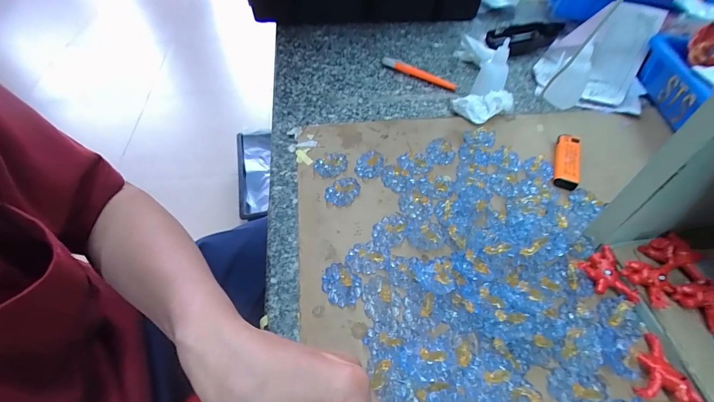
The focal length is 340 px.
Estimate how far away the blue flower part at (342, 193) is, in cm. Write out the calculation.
Endpoints: (324, 191), (359, 191)
Physical span ≈ 3.6 cm
Span in the image = 359 - 324 = 35 px
Distance from the camera = focal length × physical span / span in the image = 340 × 3.6 / 35 = 35.0 cm
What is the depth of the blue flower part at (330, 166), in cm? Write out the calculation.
Endpoints: (312, 165), (347, 165)
Physical span ≈ 3.8 cm
Span in the image = 347 - 312 = 35 px
Distance from the camera = focal length × physical span / span in the image = 340 × 3.8 / 35 = 36.9 cm
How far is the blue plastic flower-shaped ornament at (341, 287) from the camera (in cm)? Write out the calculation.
Endpoints: (341, 263), (341, 307)
Physical span ≈ 3.7 cm
Span in the image = 307 - 263 = 44 px
Distance from the camera = focal length × physical span / span in the image = 340 × 3.7 / 44 = 28.6 cm
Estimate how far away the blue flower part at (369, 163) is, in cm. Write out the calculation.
Endpoints: (355, 165), (383, 165)
Physical span ≈ 3.1 cm
Span in the image = 383 - 355 = 28 px
Distance from the camera = focal length × physical span / span in the image = 340 × 3.1 / 28 = 37.6 cm
